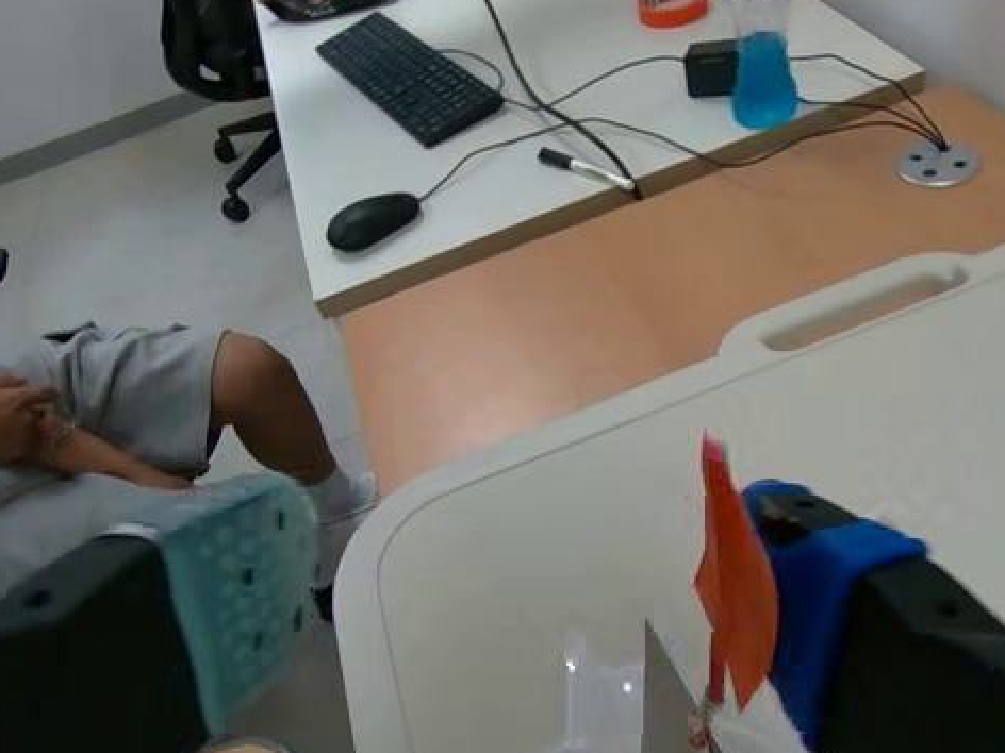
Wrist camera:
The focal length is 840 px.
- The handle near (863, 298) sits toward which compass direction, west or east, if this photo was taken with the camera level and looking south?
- west
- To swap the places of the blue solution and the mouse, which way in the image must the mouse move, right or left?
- right
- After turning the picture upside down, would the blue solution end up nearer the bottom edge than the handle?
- yes
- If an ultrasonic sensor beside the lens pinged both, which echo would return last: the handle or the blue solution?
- the blue solution
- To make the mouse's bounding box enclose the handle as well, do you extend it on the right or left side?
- right
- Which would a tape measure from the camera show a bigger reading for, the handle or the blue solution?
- the blue solution
